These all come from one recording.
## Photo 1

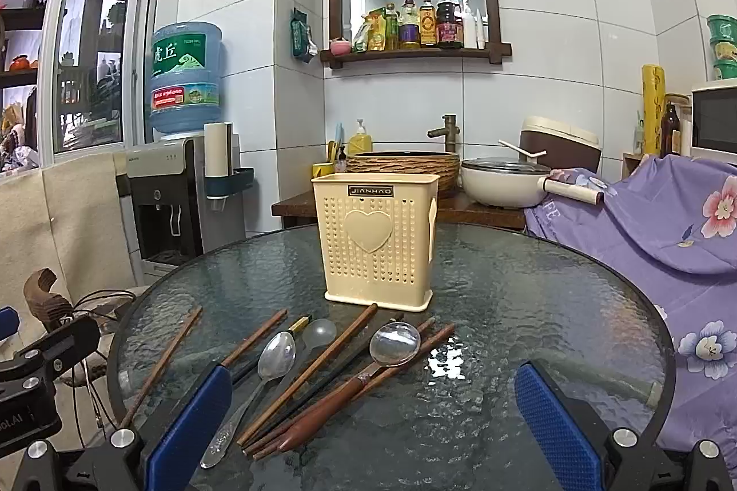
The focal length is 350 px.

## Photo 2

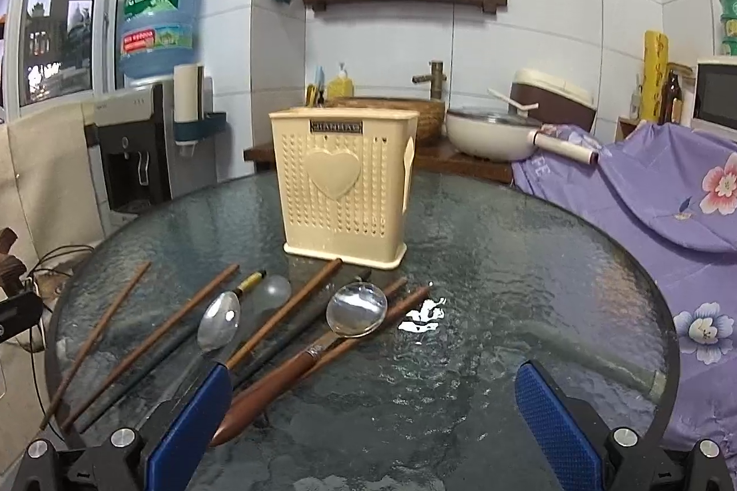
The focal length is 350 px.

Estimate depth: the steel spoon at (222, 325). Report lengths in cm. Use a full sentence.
The camera is separated from the steel spoon at (222, 325) by 25.3 centimeters.
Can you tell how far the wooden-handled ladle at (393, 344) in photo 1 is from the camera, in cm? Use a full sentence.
In camera coordinates, the wooden-handled ladle at (393, 344) in photo 1 has a depth of 31.3 centimeters.
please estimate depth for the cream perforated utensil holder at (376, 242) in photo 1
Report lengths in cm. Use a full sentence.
By my estimate, the cream perforated utensil holder at (376, 242) in photo 1 is 40.4 centimeters from the camera.
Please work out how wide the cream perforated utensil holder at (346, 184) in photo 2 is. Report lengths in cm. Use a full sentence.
The span of the cream perforated utensil holder at (346, 184) in photo 2 from edge to edge is 13.6 centimeters.
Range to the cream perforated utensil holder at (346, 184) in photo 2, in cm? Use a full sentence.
Measured from the camera, the cream perforated utensil holder at (346, 184) in photo 2 is 33.5 centimeters away.
